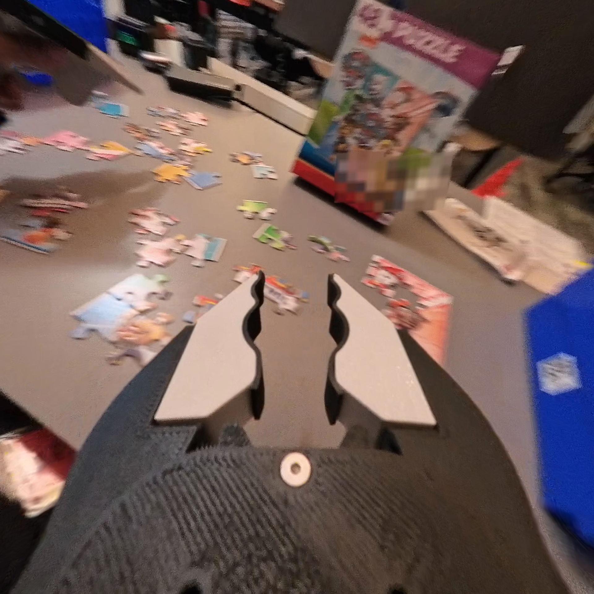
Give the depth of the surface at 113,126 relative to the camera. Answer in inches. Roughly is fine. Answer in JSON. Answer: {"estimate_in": 15}
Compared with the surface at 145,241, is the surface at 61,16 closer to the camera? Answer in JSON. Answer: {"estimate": false}
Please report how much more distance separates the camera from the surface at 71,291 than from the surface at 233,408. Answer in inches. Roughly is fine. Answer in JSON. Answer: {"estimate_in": 6}
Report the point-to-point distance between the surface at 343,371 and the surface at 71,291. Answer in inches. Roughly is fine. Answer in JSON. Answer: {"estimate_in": 10}
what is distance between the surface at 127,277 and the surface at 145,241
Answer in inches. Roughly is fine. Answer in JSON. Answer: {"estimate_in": 2}
